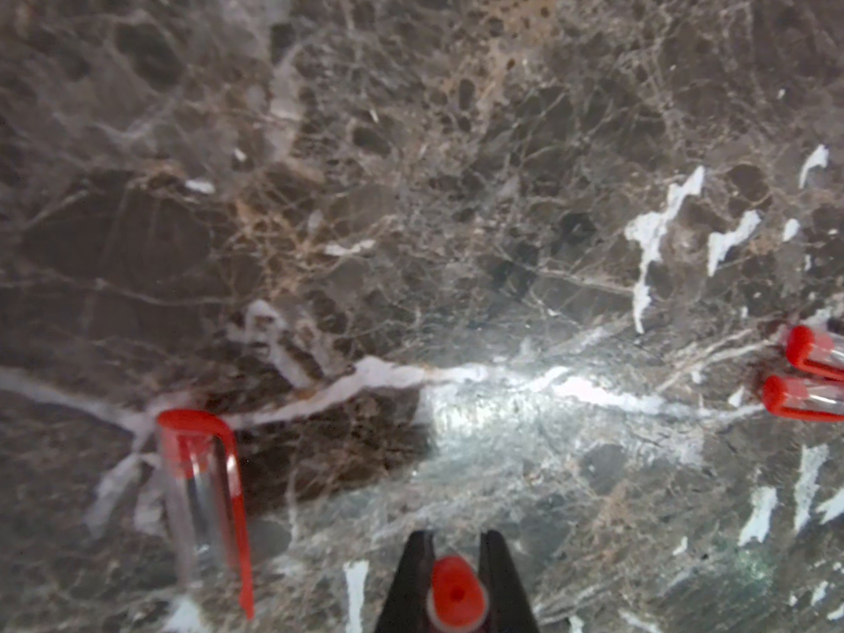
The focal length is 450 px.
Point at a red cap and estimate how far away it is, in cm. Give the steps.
Location: (459, 602)
Endpoints: (458, 555), (458, 628)
Span in the image = 628 - 555 = 73 px
Real span ≈ 1.1 cm
Distance from the camera = focal length × real span / span in the image = 450 × 1.1 / 73 = 6.8 cm
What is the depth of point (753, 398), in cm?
14.7
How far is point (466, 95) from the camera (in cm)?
9.5
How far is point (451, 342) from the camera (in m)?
0.11
